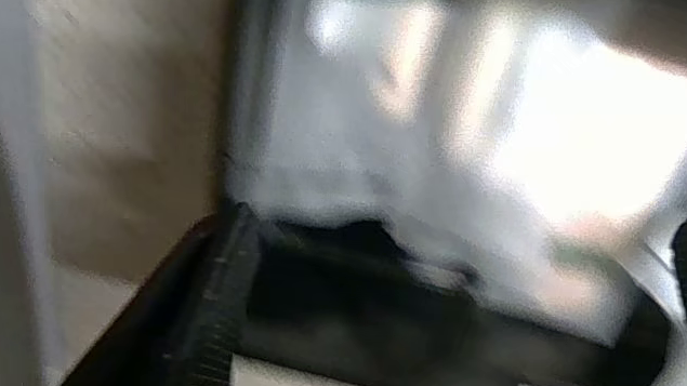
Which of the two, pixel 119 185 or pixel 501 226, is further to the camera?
pixel 119 185

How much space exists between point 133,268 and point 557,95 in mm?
145

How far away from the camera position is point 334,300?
18.7cm

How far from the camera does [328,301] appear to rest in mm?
187

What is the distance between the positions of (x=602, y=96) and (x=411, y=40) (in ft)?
0.140

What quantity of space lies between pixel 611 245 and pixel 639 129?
0.103ft

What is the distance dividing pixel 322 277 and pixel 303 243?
10mm

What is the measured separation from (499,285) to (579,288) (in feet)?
0.068

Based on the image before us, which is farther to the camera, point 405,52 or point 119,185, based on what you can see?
point 119,185

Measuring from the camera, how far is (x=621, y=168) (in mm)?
161

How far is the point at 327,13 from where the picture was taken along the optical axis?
0.504 feet

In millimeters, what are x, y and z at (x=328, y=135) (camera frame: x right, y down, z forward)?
(-3, -13, 168)

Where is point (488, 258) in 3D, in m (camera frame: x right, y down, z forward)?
(0.037, 0.017, 0.181)

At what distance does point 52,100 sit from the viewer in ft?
0.674

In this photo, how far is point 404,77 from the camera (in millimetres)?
159

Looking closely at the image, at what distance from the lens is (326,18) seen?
0.505 feet

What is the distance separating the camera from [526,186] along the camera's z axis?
16.9 centimetres

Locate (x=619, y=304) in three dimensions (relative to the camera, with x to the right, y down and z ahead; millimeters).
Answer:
(71, 29, 178)

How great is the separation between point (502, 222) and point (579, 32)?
5.0 centimetres

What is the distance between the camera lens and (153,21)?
0.188 m
